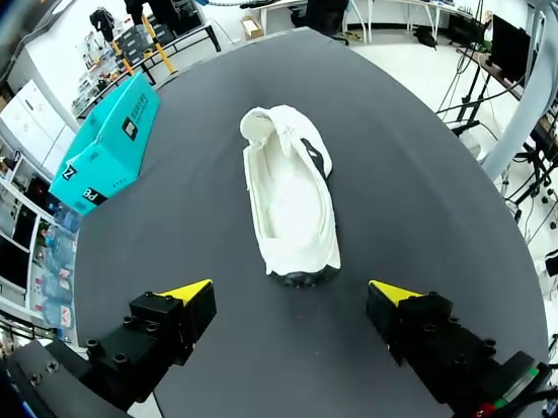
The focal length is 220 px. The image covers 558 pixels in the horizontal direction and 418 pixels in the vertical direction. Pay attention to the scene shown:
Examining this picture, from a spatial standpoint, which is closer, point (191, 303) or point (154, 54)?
point (191, 303)

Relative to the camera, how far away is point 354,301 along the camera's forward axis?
9.02 inches

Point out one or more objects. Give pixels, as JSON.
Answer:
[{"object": "shoe", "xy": [292, 199]}]

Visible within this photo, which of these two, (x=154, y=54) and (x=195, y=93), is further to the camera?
(x=154, y=54)

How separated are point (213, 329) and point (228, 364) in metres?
0.05

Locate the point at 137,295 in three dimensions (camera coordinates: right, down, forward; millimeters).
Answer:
(-254, 153, 297)

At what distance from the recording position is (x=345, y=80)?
0.43m

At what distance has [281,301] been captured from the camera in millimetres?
251

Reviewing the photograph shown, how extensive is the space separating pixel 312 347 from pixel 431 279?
0.567 feet

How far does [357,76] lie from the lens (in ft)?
1.42

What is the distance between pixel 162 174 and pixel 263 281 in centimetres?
32.5

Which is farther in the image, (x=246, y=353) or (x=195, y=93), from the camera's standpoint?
(x=195, y=93)

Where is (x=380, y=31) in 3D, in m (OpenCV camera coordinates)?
(1.589, -2.876, 2.270)

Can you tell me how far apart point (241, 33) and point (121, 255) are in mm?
3253

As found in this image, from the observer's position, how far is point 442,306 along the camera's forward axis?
0.06m

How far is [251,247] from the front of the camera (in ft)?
0.96

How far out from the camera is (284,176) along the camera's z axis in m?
0.24

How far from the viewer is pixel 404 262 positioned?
23.3 centimetres
